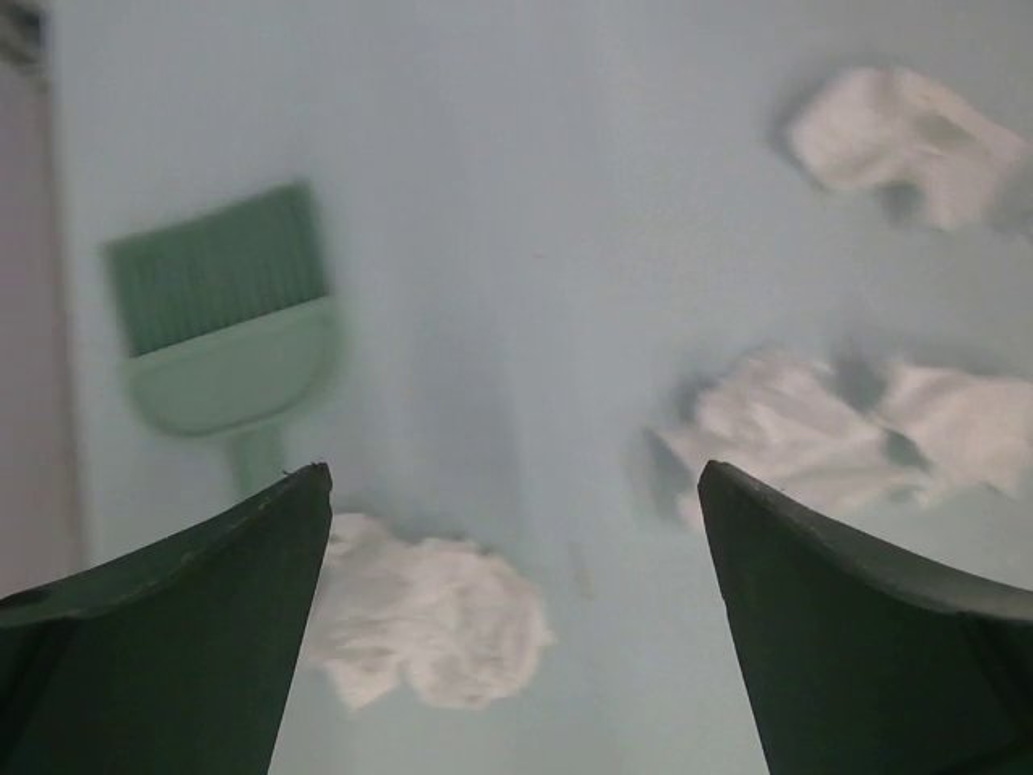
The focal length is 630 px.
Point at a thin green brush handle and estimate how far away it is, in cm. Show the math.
Position in the image: (255, 451)
Edges: (233, 465), (282, 455)
Apparent size = √((282 - 233)² + (465 - 455)²) = 50 px
True size ≈ 2.5 cm
Depth = focal length × true size / apparent size = 630 × 2.5 / 50 = 31.5 cm
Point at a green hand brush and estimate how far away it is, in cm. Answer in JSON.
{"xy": [223, 299], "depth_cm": 31.5}
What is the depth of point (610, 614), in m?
0.274
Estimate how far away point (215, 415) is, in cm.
31.0
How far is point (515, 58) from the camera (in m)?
0.311
